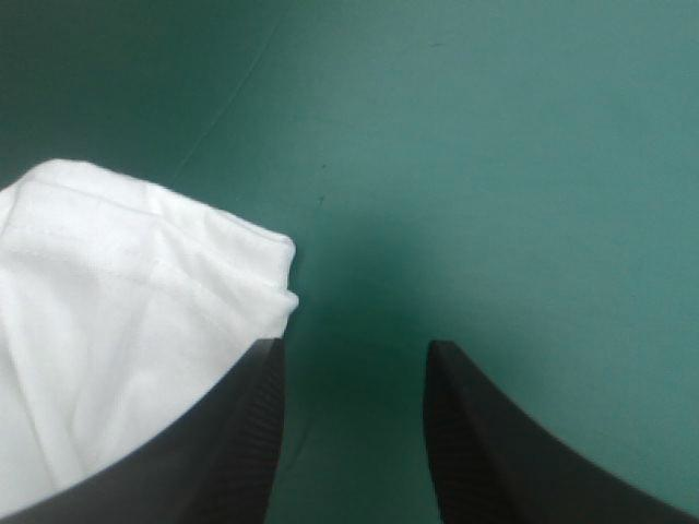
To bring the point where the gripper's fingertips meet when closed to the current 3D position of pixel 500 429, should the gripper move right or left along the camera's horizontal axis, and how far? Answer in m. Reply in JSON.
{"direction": "right", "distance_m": 0.022}

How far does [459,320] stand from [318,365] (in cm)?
4.5

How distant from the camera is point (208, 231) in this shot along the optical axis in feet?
0.540

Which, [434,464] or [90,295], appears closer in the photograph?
[434,464]

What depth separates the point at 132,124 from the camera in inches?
6.79

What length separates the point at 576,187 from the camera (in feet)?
0.537

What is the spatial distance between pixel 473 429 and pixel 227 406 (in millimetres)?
39

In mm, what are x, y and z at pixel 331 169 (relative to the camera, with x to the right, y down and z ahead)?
(-5, -21, 168)

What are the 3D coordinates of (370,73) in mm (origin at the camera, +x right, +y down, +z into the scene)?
(7, -51, 170)

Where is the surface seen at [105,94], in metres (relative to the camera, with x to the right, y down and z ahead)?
(-0.078, -0.045, 0.174)

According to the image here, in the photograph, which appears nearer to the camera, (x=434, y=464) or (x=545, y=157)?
(x=434, y=464)

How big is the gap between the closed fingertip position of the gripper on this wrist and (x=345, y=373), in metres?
0.044

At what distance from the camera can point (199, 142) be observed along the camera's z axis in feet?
0.561

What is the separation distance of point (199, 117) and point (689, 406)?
170mm

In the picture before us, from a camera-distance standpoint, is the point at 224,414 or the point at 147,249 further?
the point at 147,249

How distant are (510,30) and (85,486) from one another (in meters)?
0.162

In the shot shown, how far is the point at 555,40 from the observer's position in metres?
0.167

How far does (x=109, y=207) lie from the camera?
0.166 meters

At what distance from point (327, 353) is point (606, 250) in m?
0.089

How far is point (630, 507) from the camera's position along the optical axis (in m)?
0.063

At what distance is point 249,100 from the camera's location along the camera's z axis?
0.171 metres

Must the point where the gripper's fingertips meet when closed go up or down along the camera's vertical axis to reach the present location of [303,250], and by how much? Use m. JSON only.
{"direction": "up", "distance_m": 0.028}

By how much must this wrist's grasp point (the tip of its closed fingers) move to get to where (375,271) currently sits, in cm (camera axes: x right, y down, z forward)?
(0.7, -2.1, 4.4)

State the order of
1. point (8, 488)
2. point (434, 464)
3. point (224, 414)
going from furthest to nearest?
point (8, 488) → point (434, 464) → point (224, 414)

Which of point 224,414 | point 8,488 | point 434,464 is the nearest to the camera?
point 224,414

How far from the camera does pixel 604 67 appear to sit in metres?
0.166
